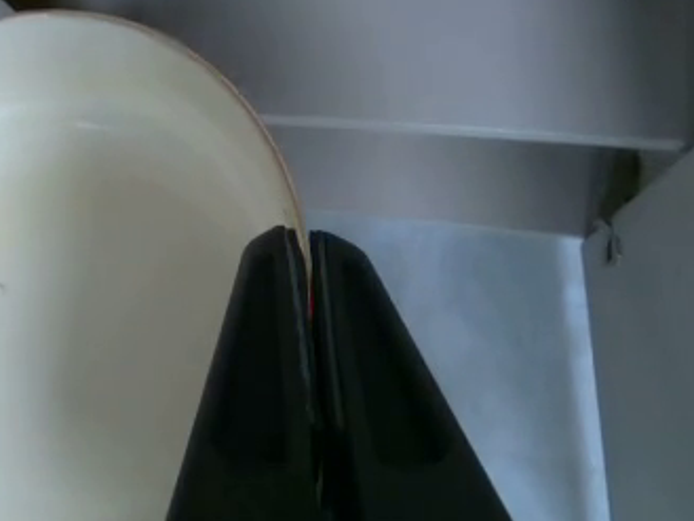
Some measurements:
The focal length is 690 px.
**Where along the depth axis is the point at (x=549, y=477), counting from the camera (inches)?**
Maybe 31.6 inches.

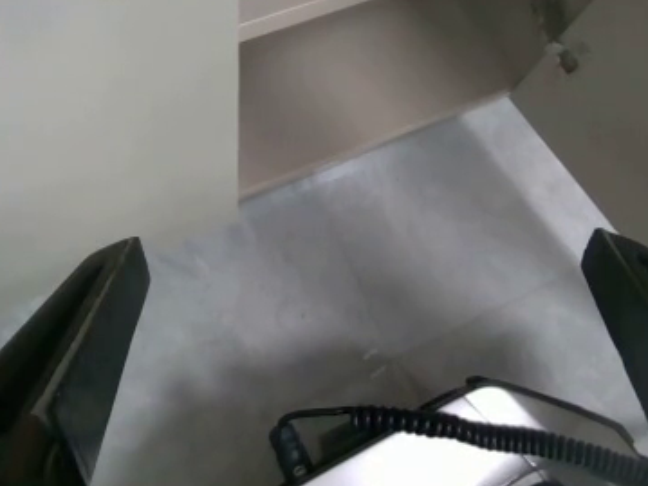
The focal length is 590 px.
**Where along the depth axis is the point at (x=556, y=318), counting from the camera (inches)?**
Maybe 32.3 inches.

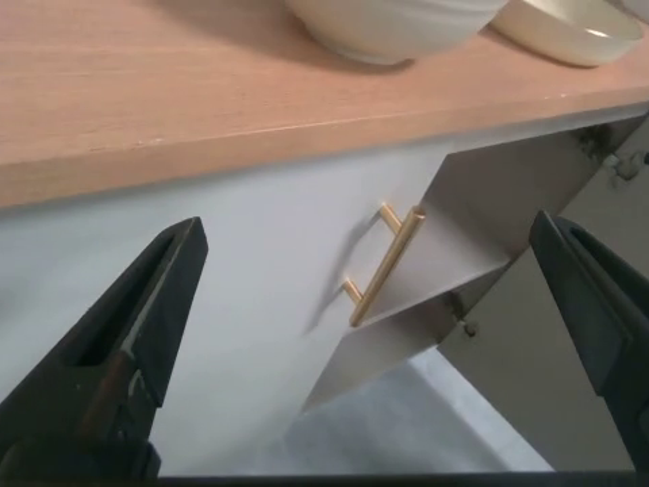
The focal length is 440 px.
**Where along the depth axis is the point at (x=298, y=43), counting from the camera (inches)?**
Maybe 8.9 inches.

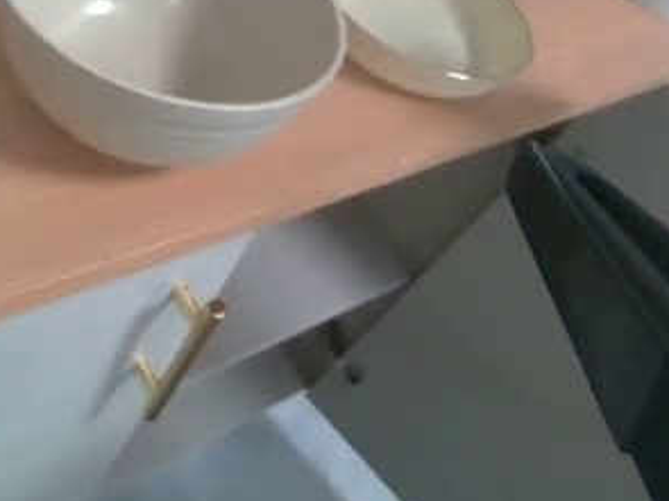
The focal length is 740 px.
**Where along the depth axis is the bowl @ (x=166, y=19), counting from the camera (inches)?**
Maybe 12.8 inches.

